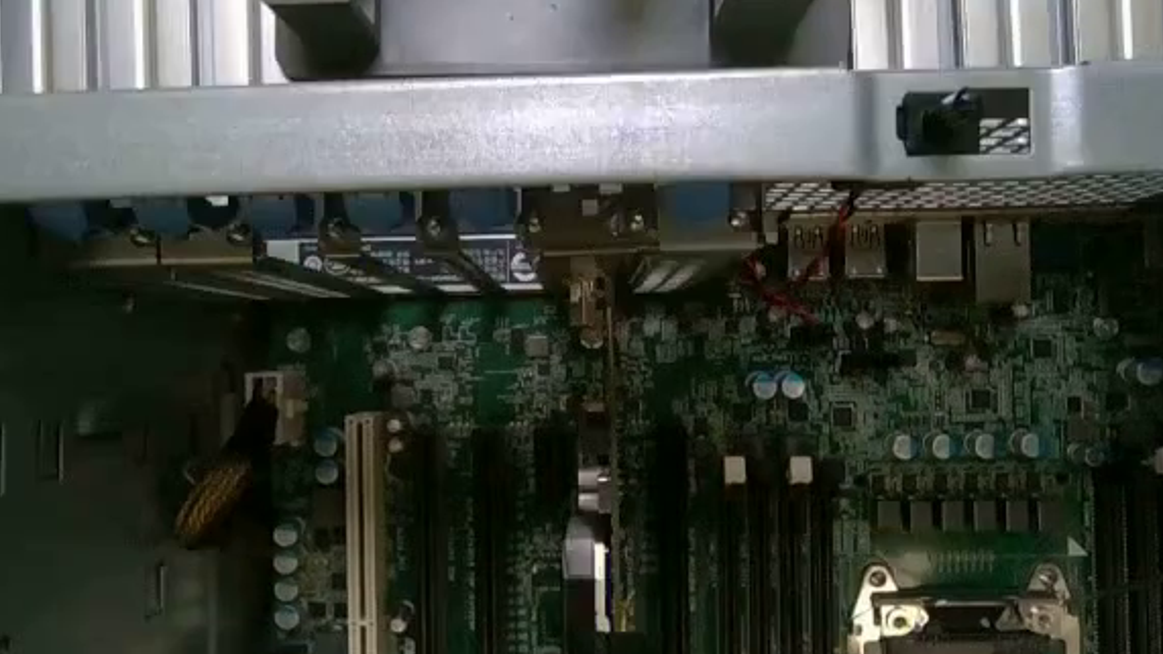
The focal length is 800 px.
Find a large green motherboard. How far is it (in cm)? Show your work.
Pixel: (909, 441)
Edges: (277, 468), (1100, 533)
Size in the image = √((1100 − 277)² + (533 − 468)²) = 826 px
Physical size ≈ 27.7 cm
Distance from the camera = focal length × physical size / size in the image = 800 × 27.7 / 826 = 26.8 cm
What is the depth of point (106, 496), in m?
0.194
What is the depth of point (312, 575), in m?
0.271
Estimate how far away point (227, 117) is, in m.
0.122
